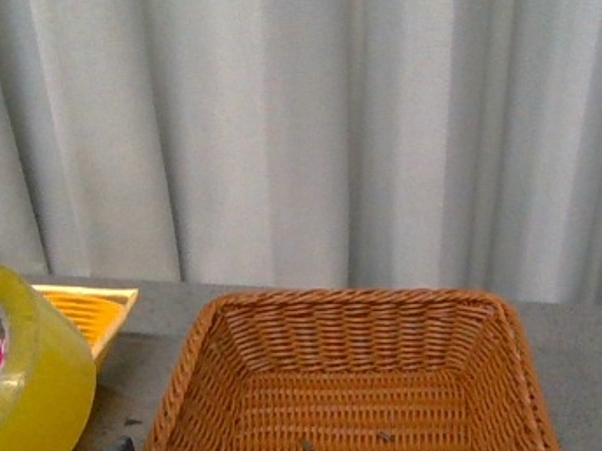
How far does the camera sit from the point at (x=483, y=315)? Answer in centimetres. Roughly 53.4 cm from the viewpoint.
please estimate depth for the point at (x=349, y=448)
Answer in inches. It's about 18.4 in away.
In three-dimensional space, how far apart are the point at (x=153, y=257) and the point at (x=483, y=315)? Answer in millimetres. The distance is about 349 mm.
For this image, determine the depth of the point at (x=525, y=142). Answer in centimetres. That's 63.9 cm.
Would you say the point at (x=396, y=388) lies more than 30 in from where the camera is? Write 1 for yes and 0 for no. 0
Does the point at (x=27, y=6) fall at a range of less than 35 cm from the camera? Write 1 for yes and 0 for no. 0
